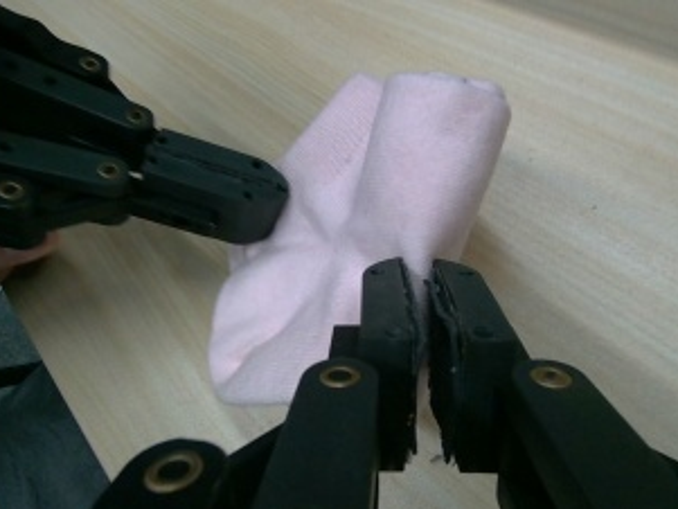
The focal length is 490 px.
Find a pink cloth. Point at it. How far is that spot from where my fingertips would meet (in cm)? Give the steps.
Where the fingertips would meet: pixel (413, 307), depth ~ 11.2 cm
Pink cloth: pixel (388, 163), depth ~ 9.6 cm
Forward = object depth - fingertip depth = 9.6 - 11.2 = -1.6 cm
Right of the fingertips ~ -0.6 cm
Down from the fingertips ~ -3.0 cm
Total distance = sqrt(forward**2 + right**2 + down**2) = sqrt((-1.6)**2 + (-0.6)**2 + (-3.0)**2) = 3.5 cm
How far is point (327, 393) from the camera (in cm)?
6.5
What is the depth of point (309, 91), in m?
0.198
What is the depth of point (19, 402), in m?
0.261
